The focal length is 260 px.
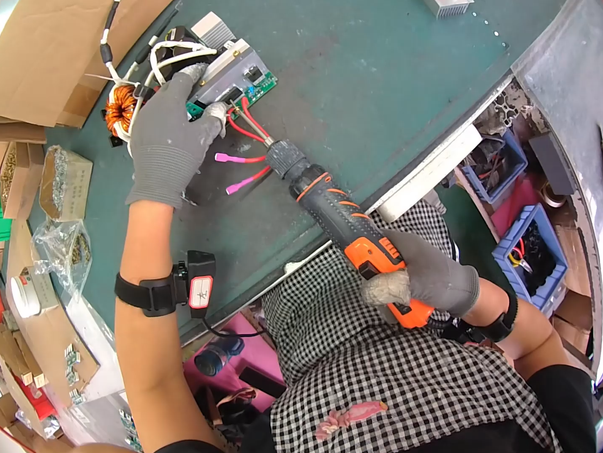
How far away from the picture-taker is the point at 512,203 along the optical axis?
1.927 ft

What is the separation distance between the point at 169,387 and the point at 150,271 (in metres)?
0.13

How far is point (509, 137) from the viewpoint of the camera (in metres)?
0.52

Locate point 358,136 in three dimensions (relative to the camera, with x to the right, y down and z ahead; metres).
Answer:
(0.060, -0.091, 0.253)

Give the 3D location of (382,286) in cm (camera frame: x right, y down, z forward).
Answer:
(6.5, 4.9, 20.0)

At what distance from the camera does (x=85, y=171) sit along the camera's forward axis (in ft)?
1.00

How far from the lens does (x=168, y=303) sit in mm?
211

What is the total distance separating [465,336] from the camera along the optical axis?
24.2cm

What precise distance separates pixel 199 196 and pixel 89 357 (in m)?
0.48

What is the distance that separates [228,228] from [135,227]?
0.376 feet

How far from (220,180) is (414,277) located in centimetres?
22.8

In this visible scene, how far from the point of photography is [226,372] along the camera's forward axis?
31.07 inches

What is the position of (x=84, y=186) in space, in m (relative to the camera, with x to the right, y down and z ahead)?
(-0.355, -0.059, 0.313)

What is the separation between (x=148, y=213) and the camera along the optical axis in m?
0.19

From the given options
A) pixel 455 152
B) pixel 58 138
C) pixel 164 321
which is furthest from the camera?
pixel 58 138

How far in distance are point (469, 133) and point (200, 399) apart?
1.05 m

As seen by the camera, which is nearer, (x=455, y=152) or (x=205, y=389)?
(x=455, y=152)

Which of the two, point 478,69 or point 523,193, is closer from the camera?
point 478,69

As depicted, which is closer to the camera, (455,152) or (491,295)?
(491,295)

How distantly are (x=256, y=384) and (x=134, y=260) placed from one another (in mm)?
765

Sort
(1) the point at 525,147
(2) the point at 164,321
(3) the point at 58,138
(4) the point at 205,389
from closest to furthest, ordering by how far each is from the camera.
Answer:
1. (2) the point at 164,321
2. (3) the point at 58,138
3. (1) the point at 525,147
4. (4) the point at 205,389

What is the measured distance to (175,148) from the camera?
0.19m

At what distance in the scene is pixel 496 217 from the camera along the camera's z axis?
1.950ft
